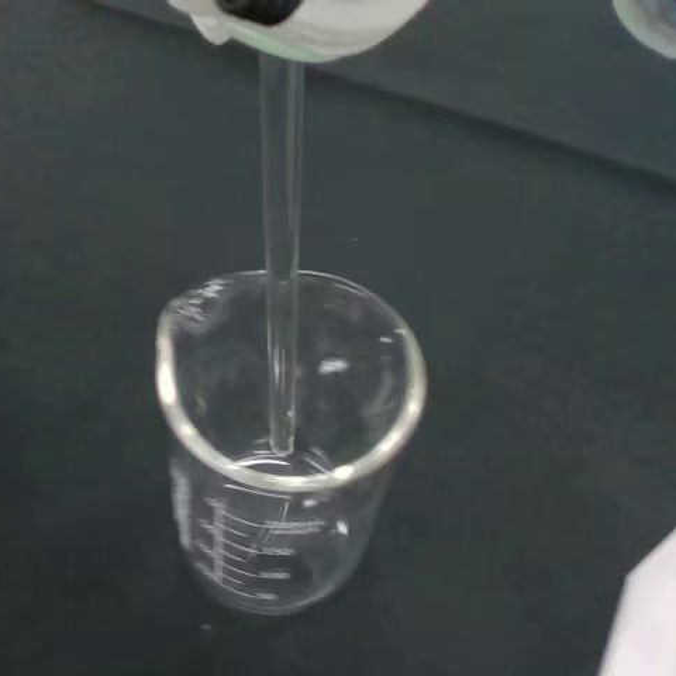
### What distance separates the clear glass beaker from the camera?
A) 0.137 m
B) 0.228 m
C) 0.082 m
B

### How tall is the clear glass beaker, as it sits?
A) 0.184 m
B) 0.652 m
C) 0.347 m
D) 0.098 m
D

